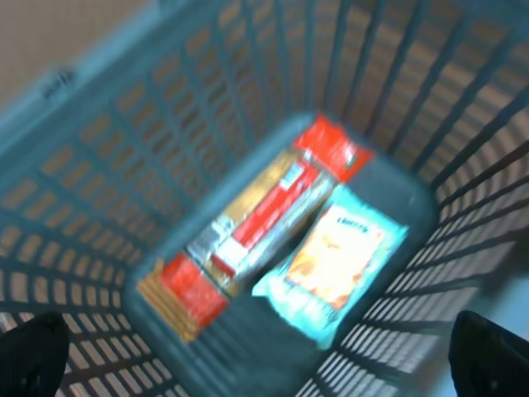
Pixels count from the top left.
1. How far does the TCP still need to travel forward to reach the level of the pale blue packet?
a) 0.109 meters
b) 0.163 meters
b
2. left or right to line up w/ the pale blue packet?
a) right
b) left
a
